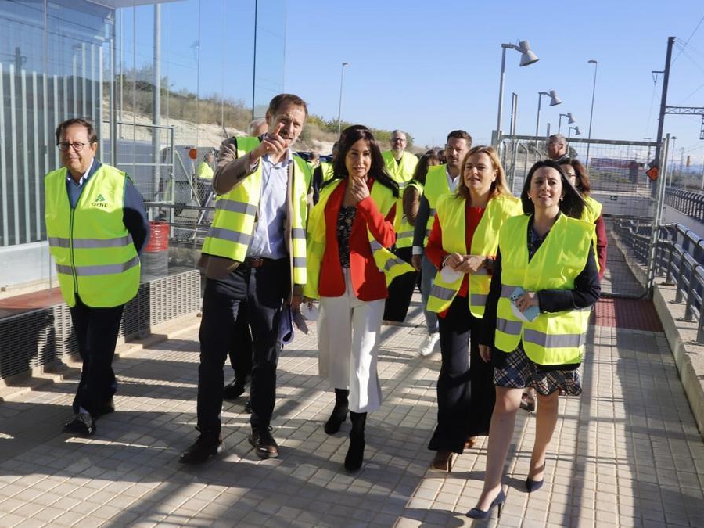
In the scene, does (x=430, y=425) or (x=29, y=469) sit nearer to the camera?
(x=29, y=469)

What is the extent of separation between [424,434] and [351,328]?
3.13 feet

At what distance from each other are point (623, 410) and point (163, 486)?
339 centimetres

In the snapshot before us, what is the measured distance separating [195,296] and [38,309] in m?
2.05

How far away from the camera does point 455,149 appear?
239 inches

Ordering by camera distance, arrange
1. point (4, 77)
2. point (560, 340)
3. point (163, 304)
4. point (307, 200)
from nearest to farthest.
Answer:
1. point (560, 340)
2. point (307, 200)
3. point (4, 77)
4. point (163, 304)

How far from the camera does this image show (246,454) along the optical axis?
4.21 m

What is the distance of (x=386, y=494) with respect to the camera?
3763mm

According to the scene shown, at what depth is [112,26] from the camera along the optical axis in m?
6.68

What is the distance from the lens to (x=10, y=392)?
500 centimetres

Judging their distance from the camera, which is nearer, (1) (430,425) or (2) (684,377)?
(1) (430,425)

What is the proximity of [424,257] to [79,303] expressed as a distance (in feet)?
8.76

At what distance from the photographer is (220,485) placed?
12.4ft

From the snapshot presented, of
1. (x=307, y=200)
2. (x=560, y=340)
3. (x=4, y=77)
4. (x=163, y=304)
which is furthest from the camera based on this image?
(x=163, y=304)

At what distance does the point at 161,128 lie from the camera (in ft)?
29.1

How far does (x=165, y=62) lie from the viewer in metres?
8.12

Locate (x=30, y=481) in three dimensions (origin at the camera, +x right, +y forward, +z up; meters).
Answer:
(-1.68, 3.77, -1.14)

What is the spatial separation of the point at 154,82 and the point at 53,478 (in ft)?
17.3

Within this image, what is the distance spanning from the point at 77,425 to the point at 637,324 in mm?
6471

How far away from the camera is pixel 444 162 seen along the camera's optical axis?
6927mm

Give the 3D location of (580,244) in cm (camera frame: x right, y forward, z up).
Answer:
(112, 340, 10)

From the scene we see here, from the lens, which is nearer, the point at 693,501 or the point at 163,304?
the point at 693,501

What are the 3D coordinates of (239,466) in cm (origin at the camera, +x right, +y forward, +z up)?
(-64, 404, -116)
